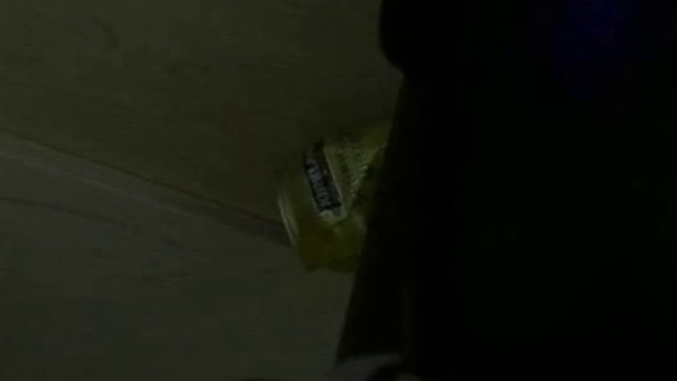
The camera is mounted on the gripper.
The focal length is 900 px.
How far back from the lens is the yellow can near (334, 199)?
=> 0.428m.
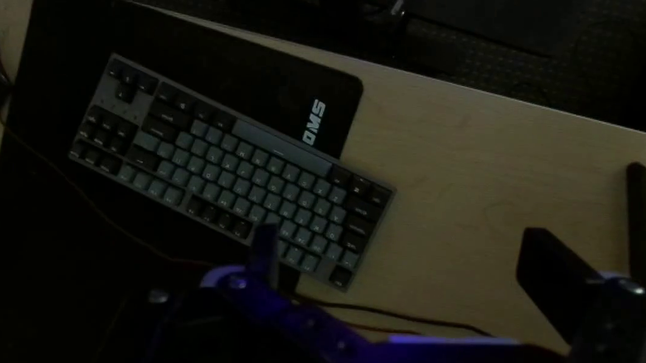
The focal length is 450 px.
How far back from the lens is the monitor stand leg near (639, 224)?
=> 0.483m.
